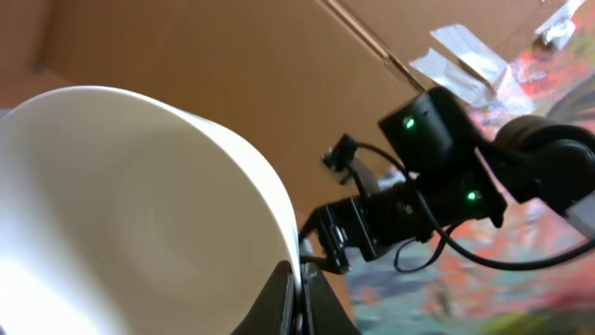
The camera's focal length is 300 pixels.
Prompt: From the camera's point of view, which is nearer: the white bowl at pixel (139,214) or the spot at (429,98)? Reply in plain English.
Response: The white bowl at pixel (139,214) is closer.

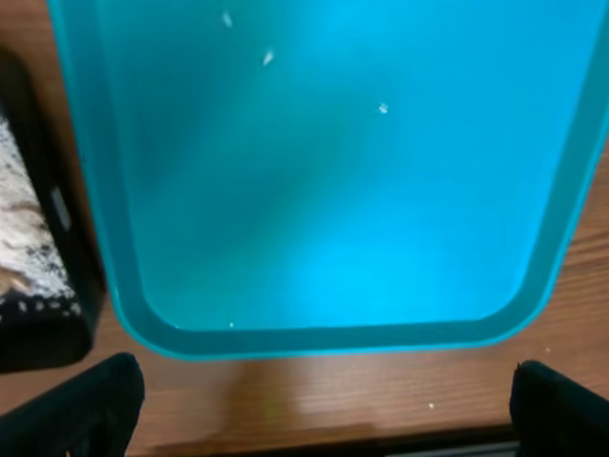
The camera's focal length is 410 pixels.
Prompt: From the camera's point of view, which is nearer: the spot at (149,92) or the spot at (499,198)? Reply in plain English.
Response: The spot at (149,92) is closer.

